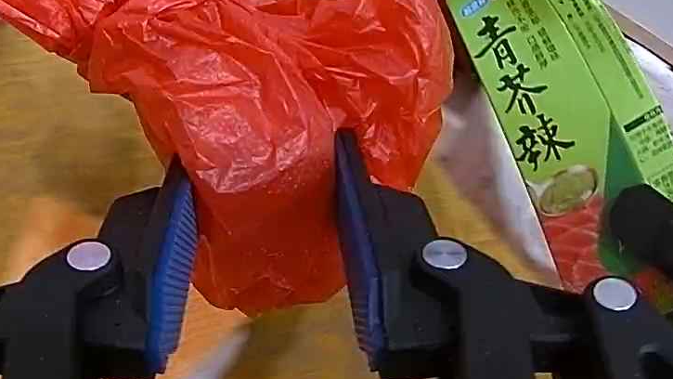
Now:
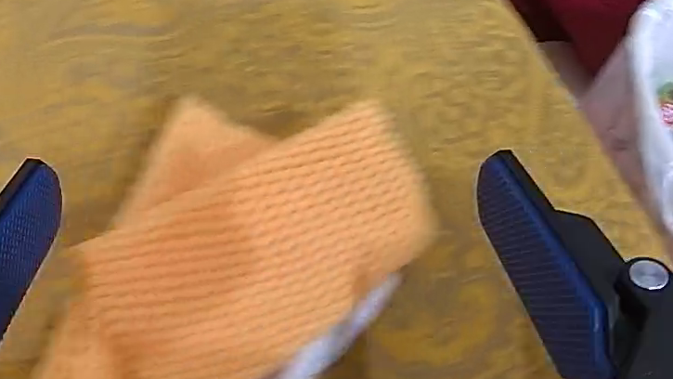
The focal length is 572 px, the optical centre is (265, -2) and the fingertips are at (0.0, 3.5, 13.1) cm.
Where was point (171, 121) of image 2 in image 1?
[33, 217]
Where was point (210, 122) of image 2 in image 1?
[67, 215]
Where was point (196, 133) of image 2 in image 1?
[55, 225]
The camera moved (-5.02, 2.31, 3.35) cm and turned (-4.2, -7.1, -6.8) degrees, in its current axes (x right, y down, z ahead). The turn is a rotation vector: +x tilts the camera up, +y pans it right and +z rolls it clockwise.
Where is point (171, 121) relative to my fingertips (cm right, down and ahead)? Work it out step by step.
In image 1: (33, 217)
Lens distortion: too large to triangulate
Estimated depth ~ 23.0 cm
Right of the camera ~ -3.9 cm
Down from the camera ~ 5.1 cm
From the fingertips = (right, down, depth) - fingertips = (-3.9, 5.1, 23.0) - (0.0, 3.5, 13.1) = (-3.9, 1.6, 9.9) cm
Would the fingertips close on that exact spot? no
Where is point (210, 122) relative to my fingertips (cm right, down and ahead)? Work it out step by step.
In image 1: (67, 215)
Lens distortion: too large to triangulate
Estimated depth ~ 23.5 cm
Right of the camera = (x - centre x) * depth / focal length = (210 - 265) * 23.5 / 572 = -2.3 cm
Down from the camera = (y - centre y) * depth / focal length = (122 - (-2)) * 23.5 / 572 = 5.1 cm
From the fingertips = (right, down, depth) - fingertips = (-2.3, 5.1, 23.5) - (0.0, 3.5, 13.1) = (-2.3, 1.6, 10.4) cm
Would the fingertips close on that exact spot? no
